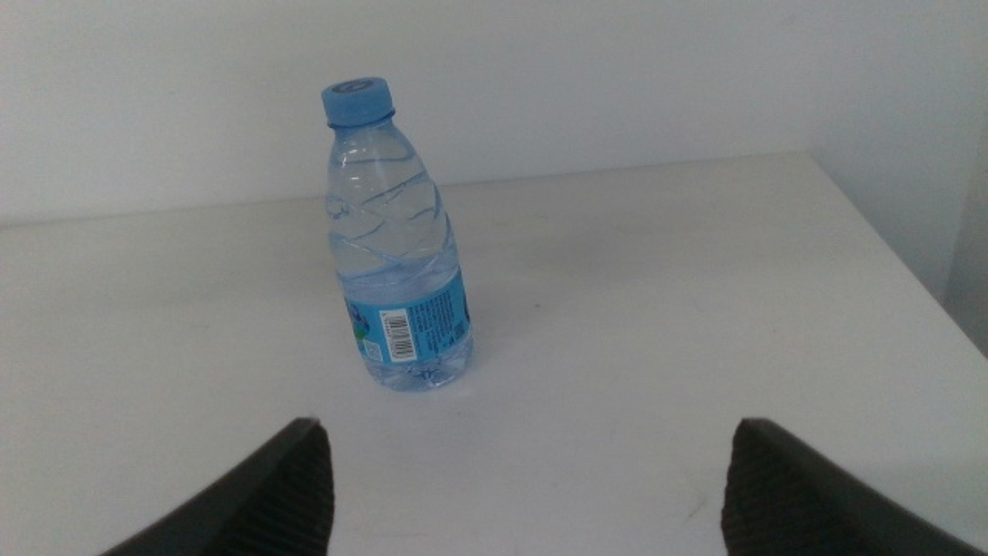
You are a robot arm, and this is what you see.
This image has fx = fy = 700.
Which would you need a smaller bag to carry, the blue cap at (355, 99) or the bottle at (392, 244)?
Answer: the blue cap
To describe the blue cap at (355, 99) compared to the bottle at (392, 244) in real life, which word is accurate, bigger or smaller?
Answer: smaller
